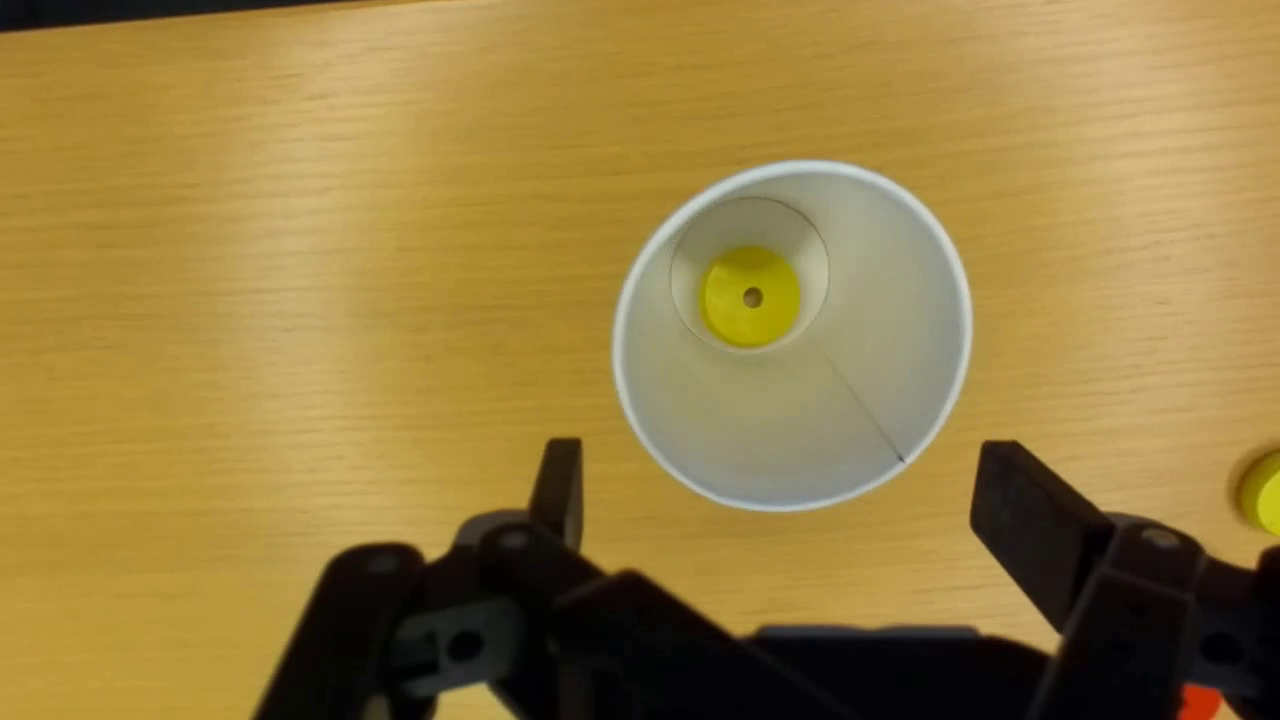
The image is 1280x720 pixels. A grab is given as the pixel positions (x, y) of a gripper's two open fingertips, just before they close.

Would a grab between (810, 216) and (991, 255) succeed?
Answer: No

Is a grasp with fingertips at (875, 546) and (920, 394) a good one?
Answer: No

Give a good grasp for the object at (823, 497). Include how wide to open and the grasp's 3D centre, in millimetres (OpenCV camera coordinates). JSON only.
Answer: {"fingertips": [[688, 151], [723, 240]], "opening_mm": 25, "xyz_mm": [16, -45, 197]}

